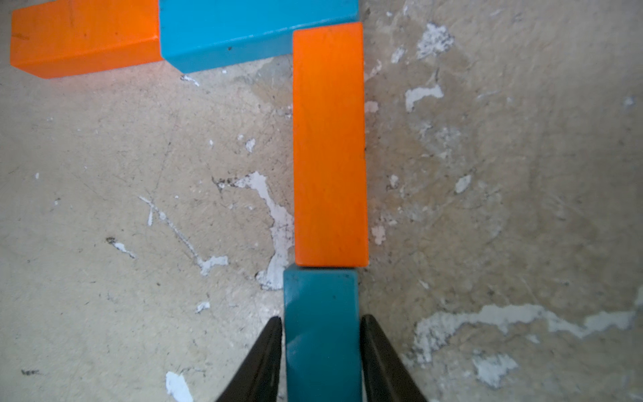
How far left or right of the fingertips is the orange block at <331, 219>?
Right 0.4 centimetres.
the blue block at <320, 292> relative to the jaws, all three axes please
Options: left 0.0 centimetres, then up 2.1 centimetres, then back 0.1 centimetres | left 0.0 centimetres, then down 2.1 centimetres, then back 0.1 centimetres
left 0.0 centimetres, then up 2.1 centimetres, then back 0.1 centimetres
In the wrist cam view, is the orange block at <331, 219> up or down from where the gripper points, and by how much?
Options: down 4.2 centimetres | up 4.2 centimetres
up 4.2 centimetres
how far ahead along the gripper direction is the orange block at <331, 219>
1.3 centimetres.
